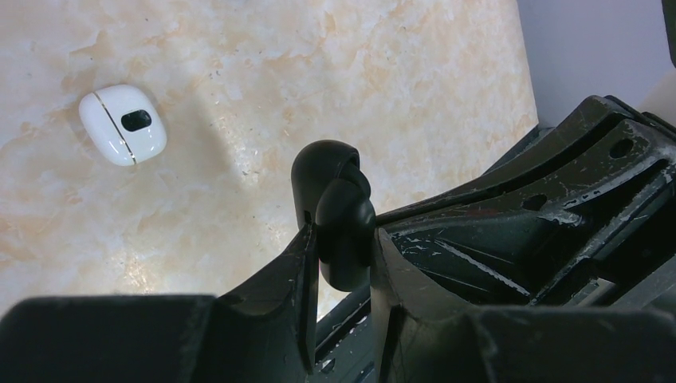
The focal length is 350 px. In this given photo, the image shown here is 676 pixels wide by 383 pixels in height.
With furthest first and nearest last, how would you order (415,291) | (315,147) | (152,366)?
1. (315,147)
2. (415,291)
3. (152,366)

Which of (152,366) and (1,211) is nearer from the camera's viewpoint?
(152,366)

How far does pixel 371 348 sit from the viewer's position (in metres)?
0.417

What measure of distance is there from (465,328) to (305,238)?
0.090 m

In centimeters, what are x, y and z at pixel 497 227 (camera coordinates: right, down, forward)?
(6.7, 1.6, 14.8)

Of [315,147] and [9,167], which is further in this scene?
[9,167]

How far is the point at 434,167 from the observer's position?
0.480 m

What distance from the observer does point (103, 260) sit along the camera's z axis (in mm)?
249

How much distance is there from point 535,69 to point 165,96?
672 mm

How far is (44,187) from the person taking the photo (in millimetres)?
227

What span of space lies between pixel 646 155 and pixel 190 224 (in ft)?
0.943

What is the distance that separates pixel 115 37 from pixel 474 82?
47.0 centimetres

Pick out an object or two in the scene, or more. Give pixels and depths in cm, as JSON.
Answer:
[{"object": "charging case", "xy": [344, 239], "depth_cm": 12.5}]

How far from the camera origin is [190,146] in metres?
0.282

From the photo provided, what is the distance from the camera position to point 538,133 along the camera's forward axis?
2.260ft

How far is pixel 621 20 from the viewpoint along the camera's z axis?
1.821ft

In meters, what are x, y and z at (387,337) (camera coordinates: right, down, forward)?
(0.011, 0.036, 0.083)

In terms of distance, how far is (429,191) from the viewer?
47.4 cm
